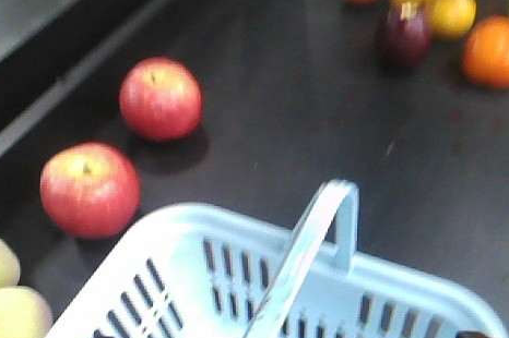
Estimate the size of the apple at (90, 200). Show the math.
True span ≈ 10.2 cm
Edges: (90, 142), (90, 238)
Span in the image = 238 - 142 = 96 px
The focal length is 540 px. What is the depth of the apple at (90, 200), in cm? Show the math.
Distance = focal length × true span / span in the image = 540 × 10.2 / 96 = 57.4 cm
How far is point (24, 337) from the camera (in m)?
0.466
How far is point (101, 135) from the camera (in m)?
0.696
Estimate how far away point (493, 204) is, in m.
0.601
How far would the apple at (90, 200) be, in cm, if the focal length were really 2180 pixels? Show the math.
Distance = focal length × true span / span in the image = 2180 × 10.2 / 96 = 231.6 cm
